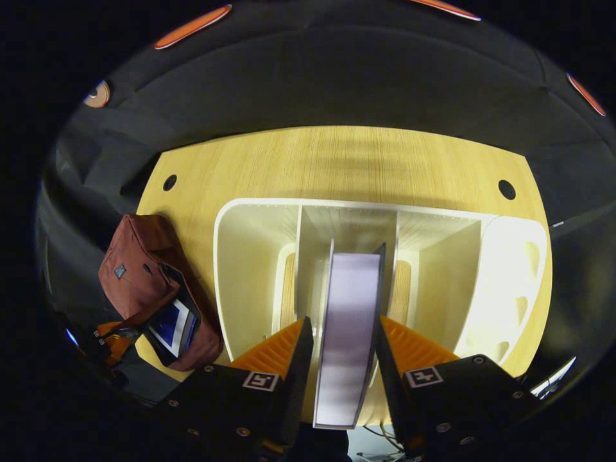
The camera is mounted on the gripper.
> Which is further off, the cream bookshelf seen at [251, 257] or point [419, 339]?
cream bookshelf seen at [251, 257]
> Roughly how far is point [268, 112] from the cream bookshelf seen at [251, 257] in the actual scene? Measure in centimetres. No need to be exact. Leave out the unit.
32
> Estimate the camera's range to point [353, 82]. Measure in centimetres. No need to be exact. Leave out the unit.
22
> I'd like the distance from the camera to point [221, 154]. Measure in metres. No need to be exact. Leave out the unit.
0.46
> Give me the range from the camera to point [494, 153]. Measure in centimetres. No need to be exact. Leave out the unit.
33
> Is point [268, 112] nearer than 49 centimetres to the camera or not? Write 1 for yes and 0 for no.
1
